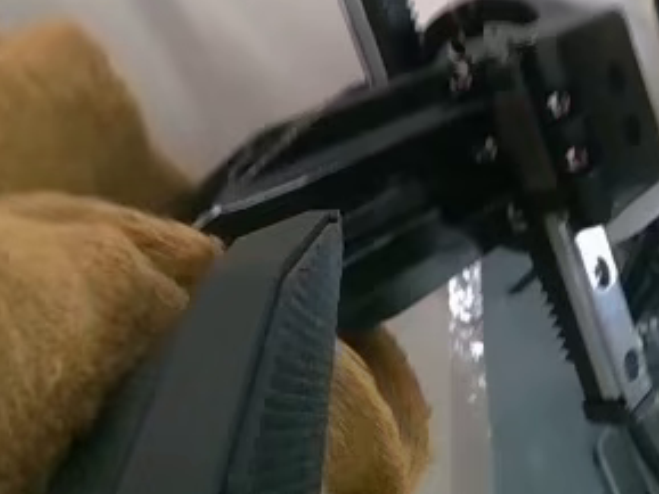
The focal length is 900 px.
### How much more distant than the spot at (140, 231) is the spot at (559, 42)? (Unit: millimeters)
65 millimeters more distance.

### Estimate the true distance between the spot at (62, 438) and the spot at (140, 231). (Unit: millimeters)
roughly 27 millimeters

### So how far away from us is the spot at (160, 333) in this picture? (Unit: millimeters)
It's about 78 millimeters away.

